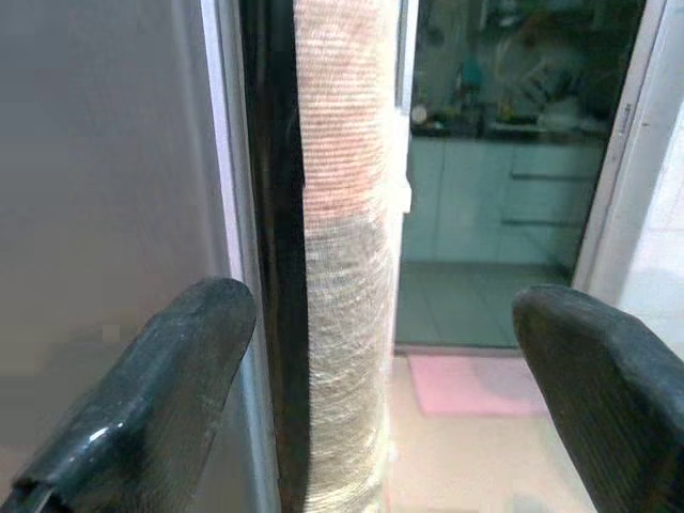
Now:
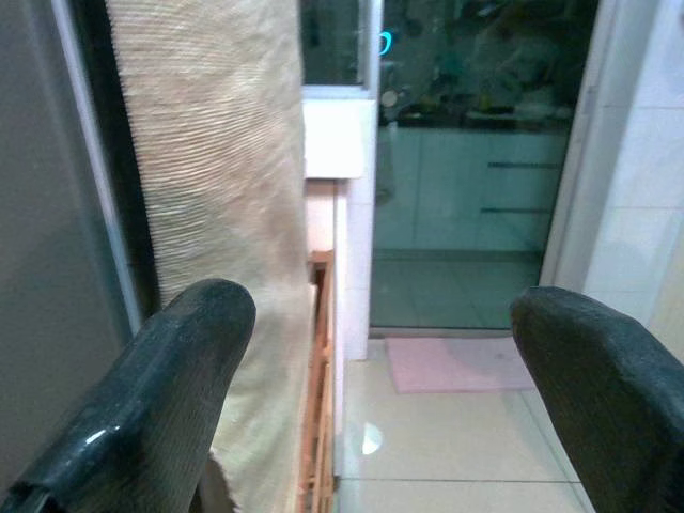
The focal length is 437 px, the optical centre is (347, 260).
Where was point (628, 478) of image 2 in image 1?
on the gripper
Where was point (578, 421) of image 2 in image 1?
on the gripper
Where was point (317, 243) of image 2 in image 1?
hidden
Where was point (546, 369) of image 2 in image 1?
on the gripper
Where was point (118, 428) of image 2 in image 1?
on the gripper
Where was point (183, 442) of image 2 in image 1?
on the gripper
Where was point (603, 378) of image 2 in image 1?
on the gripper
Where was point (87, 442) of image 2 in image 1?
on the gripper
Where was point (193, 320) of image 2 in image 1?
on the gripper
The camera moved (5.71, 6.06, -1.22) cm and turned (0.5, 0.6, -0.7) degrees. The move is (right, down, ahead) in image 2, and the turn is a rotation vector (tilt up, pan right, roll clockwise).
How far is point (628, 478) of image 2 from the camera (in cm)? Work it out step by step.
Match in image 1: it moves with the camera, so can't triangulate
Depth ≈ 6.5 cm
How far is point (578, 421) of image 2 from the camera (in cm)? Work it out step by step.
Match in image 1: it moves with the camera, so can't triangulate
Depth ≈ 7.7 cm
